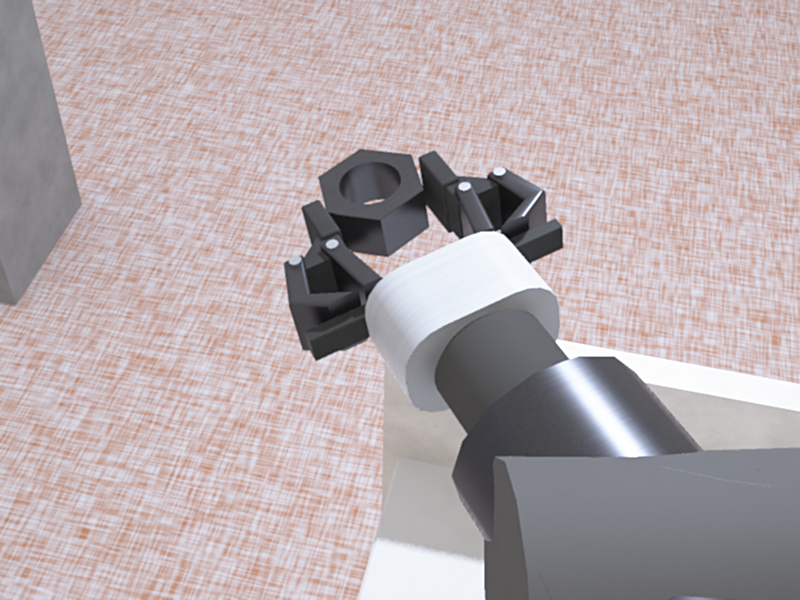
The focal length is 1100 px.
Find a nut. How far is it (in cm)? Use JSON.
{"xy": [381, 218], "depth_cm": 41.6}
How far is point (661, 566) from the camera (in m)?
0.266
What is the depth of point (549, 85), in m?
2.107
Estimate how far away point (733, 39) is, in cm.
223.2
